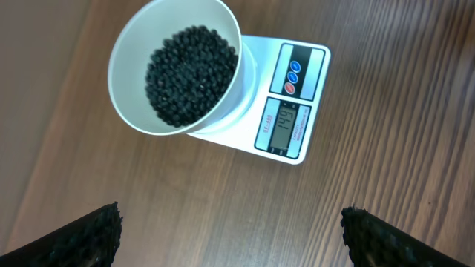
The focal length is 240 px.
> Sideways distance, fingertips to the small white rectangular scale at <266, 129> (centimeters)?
right: 3.4 cm
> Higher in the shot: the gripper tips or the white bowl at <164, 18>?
the white bowl at <164, 18>
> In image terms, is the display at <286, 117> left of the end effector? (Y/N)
N
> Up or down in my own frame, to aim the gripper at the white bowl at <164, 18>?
up
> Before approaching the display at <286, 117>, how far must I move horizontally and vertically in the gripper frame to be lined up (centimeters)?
right: 5.8 cm, down: 3.8 cm
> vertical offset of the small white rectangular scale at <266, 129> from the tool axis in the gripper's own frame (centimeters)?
down: 5.2 cm
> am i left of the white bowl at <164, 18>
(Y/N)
N
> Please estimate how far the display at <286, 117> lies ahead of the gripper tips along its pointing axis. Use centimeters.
around 20.1 cm
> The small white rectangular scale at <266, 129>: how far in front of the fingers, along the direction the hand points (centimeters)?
around 19.7 cm
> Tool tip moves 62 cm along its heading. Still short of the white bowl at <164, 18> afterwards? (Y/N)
N
